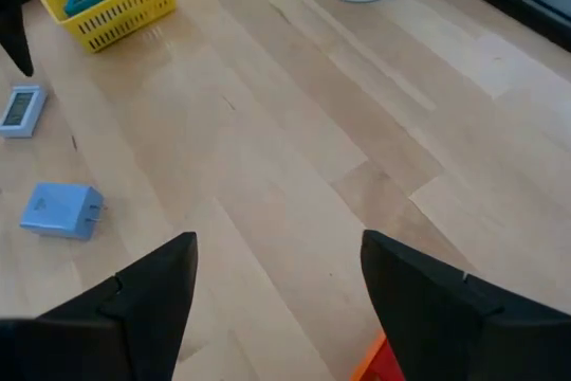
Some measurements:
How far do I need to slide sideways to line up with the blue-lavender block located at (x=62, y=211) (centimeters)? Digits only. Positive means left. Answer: 17.7
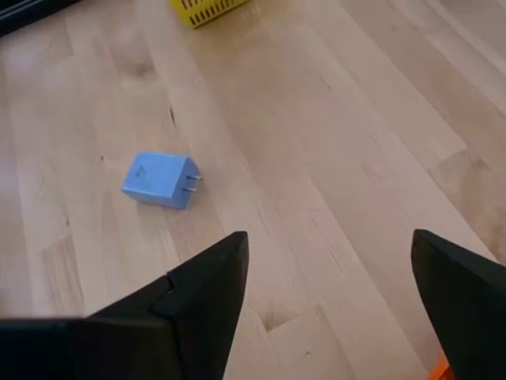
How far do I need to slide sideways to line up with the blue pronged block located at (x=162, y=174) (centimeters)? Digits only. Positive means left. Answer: 13.9
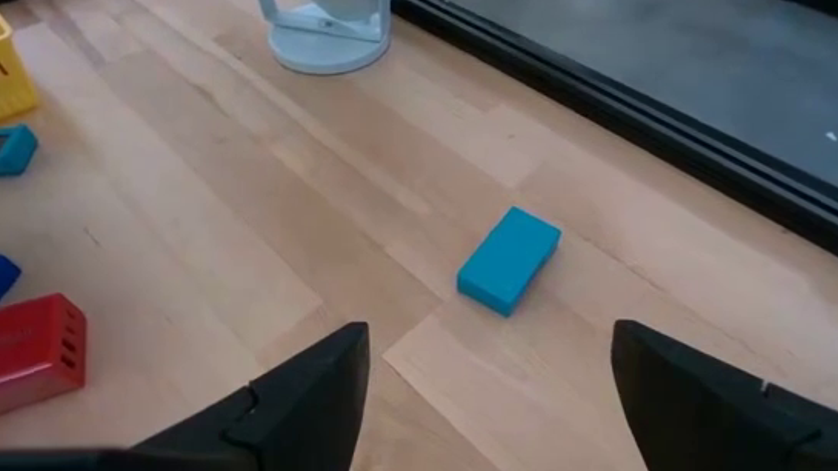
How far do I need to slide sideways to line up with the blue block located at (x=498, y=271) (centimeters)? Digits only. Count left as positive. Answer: -1.6
